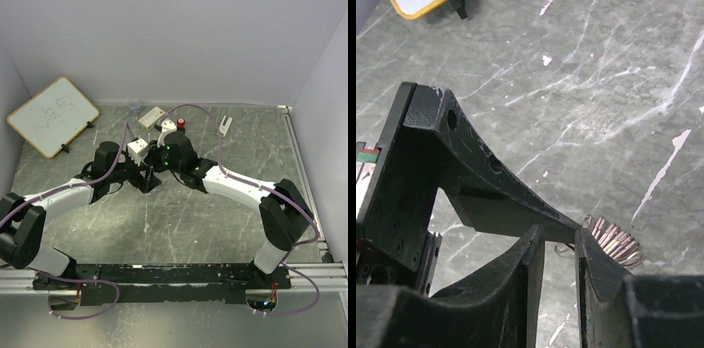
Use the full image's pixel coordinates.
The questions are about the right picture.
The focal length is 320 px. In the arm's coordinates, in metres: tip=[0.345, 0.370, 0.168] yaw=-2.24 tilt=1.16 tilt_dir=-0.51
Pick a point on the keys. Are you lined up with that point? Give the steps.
Keys: at (614, 242)
Going straight down, the gripper lands at: (624, 253)
Offset right in the image ≈ -0.009 m
Offset up in the image ≈ 0.010 m
Image right, in the arm's axes = (cos(yaw), sin(yaw)) = (cos(-2.24), sin(-2.24)) = (-0.620, -0.784)
Image up, in the arm's axes = (-sin(yaw), cos(yaw)) = (0.784, -0.620)
Move = offset right * image right + offset up * image up = -0.009 * (-0.620, -0.784) + 0.010 * (0.784, -0.620) = (0.013, 0.001) m
New position = tip + move = (0.345, 0.370) + (0.013, 0.001) = (0.358, 0.371) m
Length of the move = sqrt(0.013^2 + 0.001^2) = 0.013 m
Lined up (within 0.02 m)? 0.013 < 0.02, so yes
